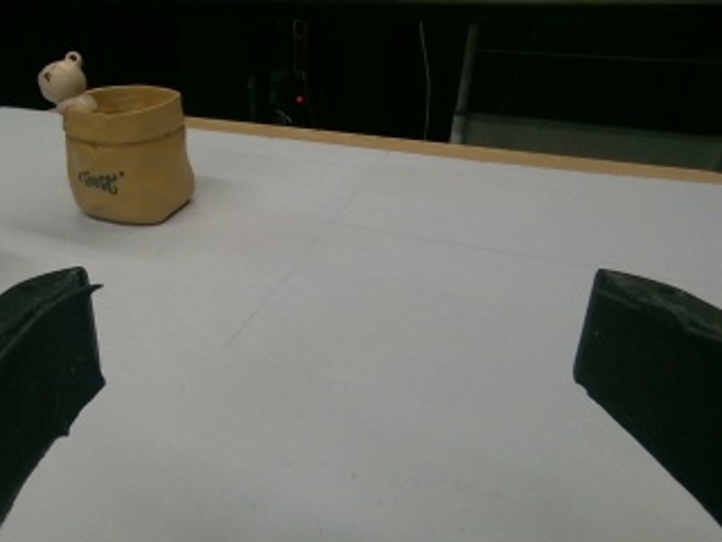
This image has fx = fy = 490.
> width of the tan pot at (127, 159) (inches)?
3.0 inches wide.
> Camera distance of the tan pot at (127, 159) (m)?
The camera is 0.305 meters from the tan pot at (127, 159).
